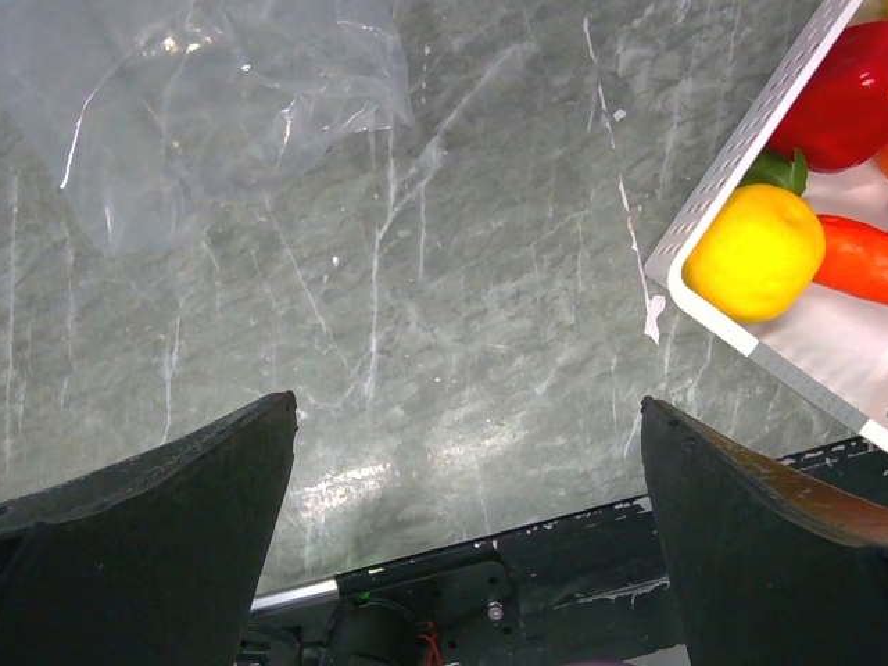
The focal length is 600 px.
If the gripper's fingertips can go 0.1 m, is the red pepper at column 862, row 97 too far away to reach in a straight line?
a: No
b: Yes
Answer:
b
In the picture, do the jaws of the gripper sit to the left or to the right of the lemon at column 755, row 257?
a: left
b: right
Answer:
a
Going by the picture alone, is the lemon up or down from the red pepper? Select one.
a: down
b: up
Answer:
a
